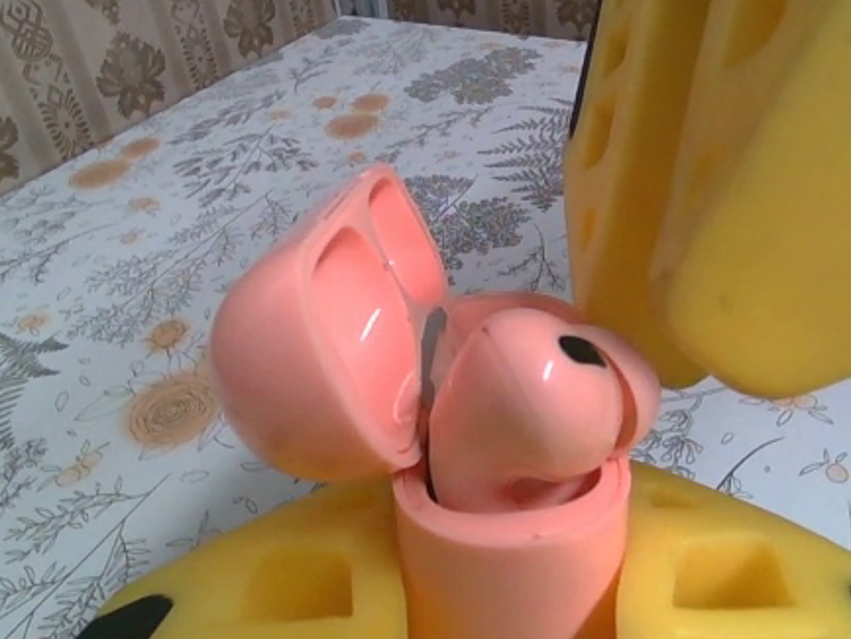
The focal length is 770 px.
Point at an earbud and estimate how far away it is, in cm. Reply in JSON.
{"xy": [543, 398], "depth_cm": 6.2}
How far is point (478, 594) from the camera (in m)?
0.07
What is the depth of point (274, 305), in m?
0.07
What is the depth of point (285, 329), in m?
0.07
